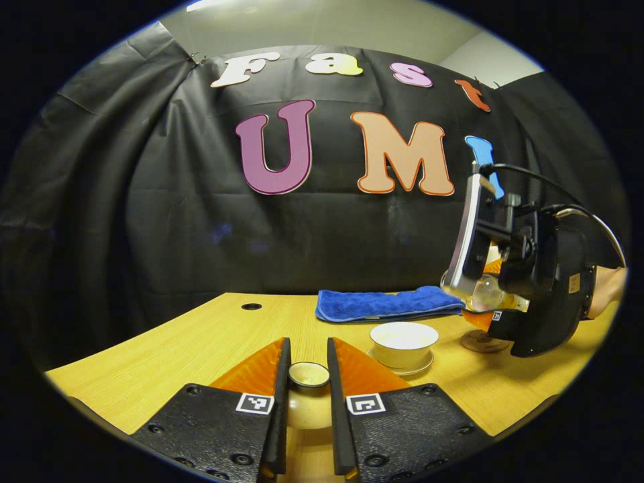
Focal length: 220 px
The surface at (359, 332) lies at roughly 0.358 m from the camera.
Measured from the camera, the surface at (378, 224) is 0.608 m away.
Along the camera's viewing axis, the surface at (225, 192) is 0.609 m out.
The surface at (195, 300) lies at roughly 0.577 m from the camera.
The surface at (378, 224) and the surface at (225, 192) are 0.479 m apart.
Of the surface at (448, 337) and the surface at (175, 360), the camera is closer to the surface at (175, 360).
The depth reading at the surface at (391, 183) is 0.574 m.
